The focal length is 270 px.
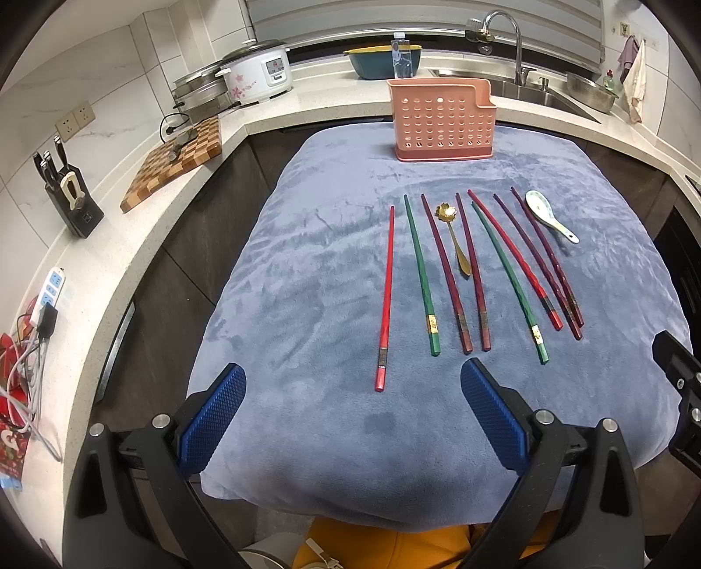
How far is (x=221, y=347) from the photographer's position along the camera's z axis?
26.9cm

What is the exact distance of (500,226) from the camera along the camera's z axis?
306mm

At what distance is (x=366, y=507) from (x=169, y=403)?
46.4 centimetres

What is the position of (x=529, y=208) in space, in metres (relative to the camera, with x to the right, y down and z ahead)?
(0.258, -0.109, 0.319)

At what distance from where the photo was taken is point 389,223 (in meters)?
0.34

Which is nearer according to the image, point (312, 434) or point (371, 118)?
point (312, 434)

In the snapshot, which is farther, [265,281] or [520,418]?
[265,281]

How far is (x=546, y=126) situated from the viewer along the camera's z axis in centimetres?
48.2

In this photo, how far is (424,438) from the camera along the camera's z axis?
0.623 feet

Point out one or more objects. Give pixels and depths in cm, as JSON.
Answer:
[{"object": "gold spoon", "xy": [454, 237], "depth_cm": 31.2}, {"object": "blue cloth", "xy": [306, 271], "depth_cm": 30.9}]

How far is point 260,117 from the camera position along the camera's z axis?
62.3 cm

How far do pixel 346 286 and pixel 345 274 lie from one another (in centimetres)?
1.6

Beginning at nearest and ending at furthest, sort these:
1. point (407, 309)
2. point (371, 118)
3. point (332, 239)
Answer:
point (407, 309)
point (332, 239)
point (371, 118)

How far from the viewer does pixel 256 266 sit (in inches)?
13.30

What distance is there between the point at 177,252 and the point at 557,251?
0.65 meters

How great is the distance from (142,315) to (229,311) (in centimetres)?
24.3

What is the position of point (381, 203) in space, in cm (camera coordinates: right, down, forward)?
(4.2, -11.3, 36.7)

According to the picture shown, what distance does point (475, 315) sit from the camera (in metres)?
0.25
